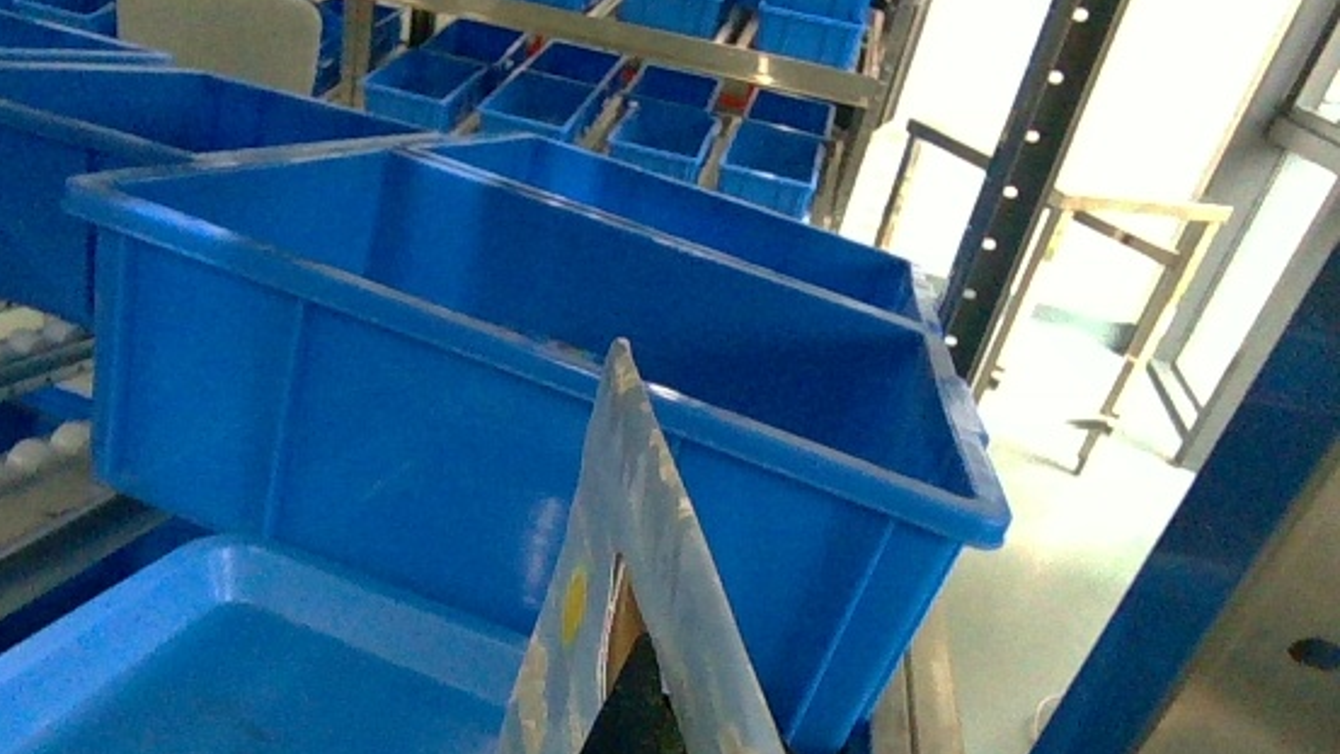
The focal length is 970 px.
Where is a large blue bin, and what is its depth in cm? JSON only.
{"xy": [810, 490], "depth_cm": 42.4}
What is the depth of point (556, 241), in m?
0.79
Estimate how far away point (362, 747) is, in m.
0.43
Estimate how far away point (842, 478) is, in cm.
41.5
